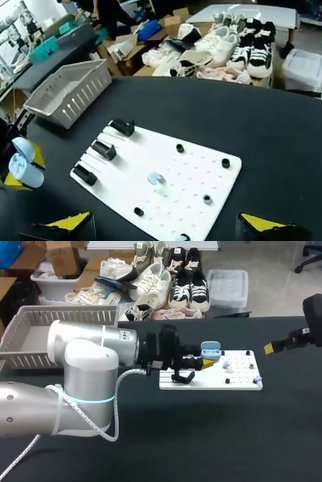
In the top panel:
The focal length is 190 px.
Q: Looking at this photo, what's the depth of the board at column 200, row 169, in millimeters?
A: about 285 millimeters
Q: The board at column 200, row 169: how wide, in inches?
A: about 6.3 inches
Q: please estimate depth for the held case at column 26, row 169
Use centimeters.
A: about 16.4 centimeters
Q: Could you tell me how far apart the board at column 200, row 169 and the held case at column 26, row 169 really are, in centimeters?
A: about 23.2 centimeters
